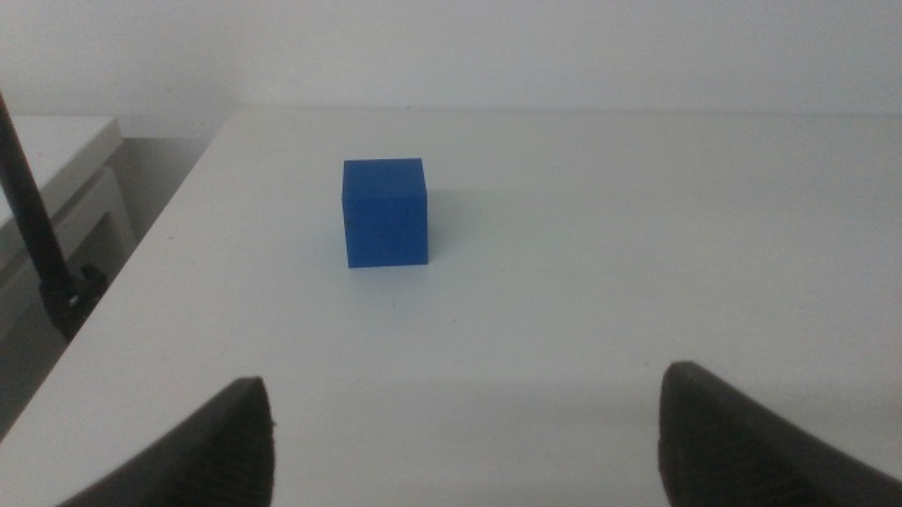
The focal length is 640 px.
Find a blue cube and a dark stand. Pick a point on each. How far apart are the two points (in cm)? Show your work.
Blue cube: at (386, 211), depth ≈ 37.9 cm
Dark stand: at (34, 224), depth ≈ 43.2 cm
Difference in the image plane ≈ 24.3 cm
Depth difference = 43.2 - 37.9 = 5.3 cm
Total distance = √(difference in the image plane² + depth difference²) = √(24.3² + 5.3²) = 24.9 cm
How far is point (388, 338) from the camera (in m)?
0.350
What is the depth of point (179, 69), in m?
0.612
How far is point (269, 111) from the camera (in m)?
0.622
